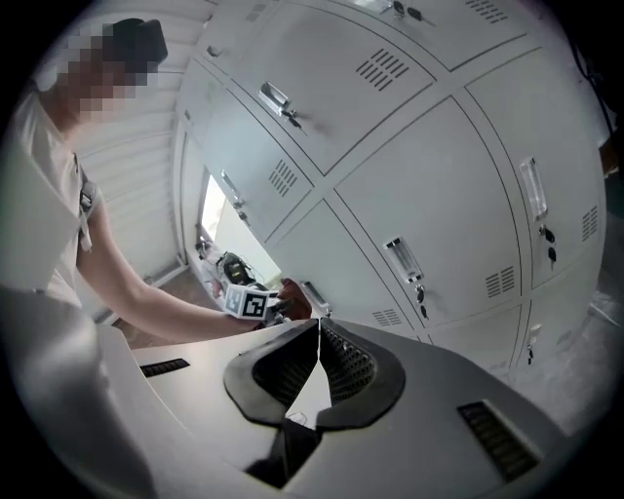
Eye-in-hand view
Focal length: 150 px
Operator: How far is the spot at pixel (295, 373) from where the picture was taken? Reply in plain English.
Robot: The spot at pixel (295, 373) sits about 0.077 metres away.
Operator: Give me the direct distance from the pale grey metal locker doors seen at (429, 175) to the spot at pixel (199, 282). Reply in plain English. Write "null" for anything that's not in the picture.
Robot: approx 5.474 metres
